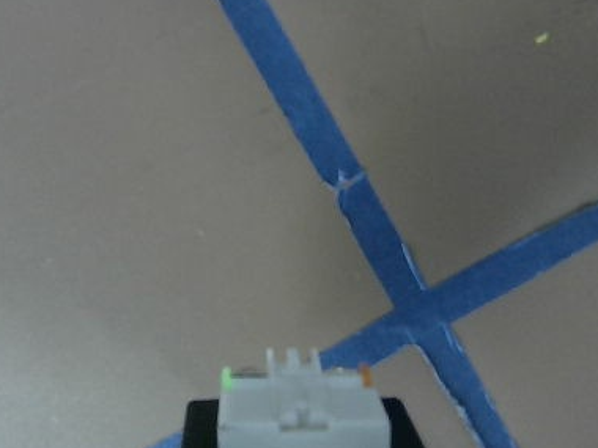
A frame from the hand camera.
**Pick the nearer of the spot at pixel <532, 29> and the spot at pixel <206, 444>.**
The spot at pixel <206, 444>.

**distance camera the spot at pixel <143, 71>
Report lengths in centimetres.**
22 centimeters.

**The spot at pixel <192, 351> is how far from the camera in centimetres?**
24 centimeters.

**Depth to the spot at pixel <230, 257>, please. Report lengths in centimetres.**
23 centimeters.

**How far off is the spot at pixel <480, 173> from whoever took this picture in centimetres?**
23 centimeters.

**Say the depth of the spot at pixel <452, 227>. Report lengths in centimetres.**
24 centimeters.

